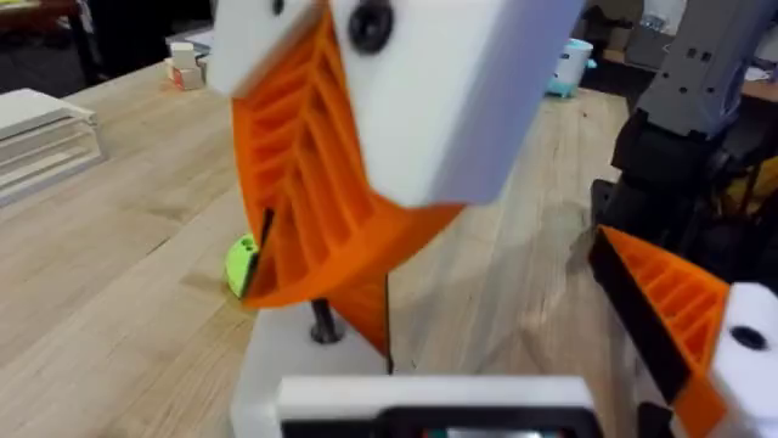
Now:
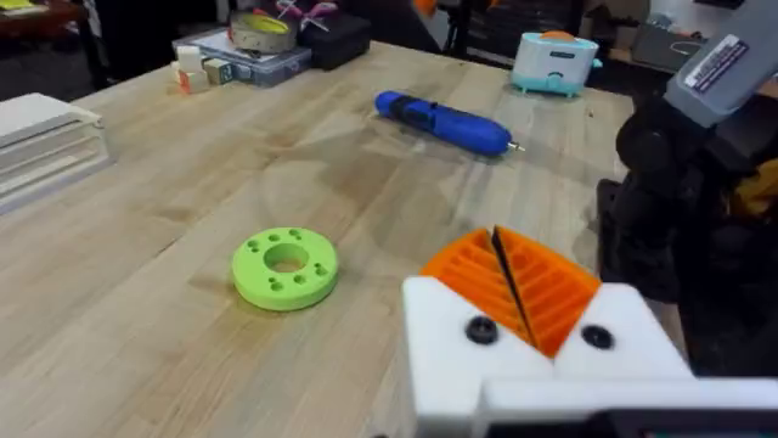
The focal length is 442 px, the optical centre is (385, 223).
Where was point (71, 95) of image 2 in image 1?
[62, 91]
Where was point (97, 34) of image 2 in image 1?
[89, 30]
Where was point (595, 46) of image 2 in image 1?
[589, 47]
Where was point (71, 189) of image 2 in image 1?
[62, 186]
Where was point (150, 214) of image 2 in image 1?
[142, 212]
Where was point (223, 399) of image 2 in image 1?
[216, 399]
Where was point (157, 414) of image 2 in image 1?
[149, 413]
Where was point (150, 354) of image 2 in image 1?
[142, 353]
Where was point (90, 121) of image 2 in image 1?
[82, 117]
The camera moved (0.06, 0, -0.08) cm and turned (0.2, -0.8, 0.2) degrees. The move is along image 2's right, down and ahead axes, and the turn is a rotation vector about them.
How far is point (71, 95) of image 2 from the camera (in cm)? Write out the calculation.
Match in image 1: (62, 91)
Lens distortion: small
Corrected for the turn = (62, 91) rotated by (-0.2, 0.8, -0.2) degrees = (71, 95)
Parallax in x = 71 - 71 = 0 px, too small to triangulate
Estimated depth ≈ 252.4 cm
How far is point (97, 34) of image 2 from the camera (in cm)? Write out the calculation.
Match in image 1: (89, 30)
Lens distortion: small
Corrected for the turn = (89, 30) rotated by (-0.2, 0.8, -0.2) degrees = (98, 35)
Parallax in x = 98 - 97 = 1 px, too small to triangulate
Estimated depth ≈ 241.7 cm
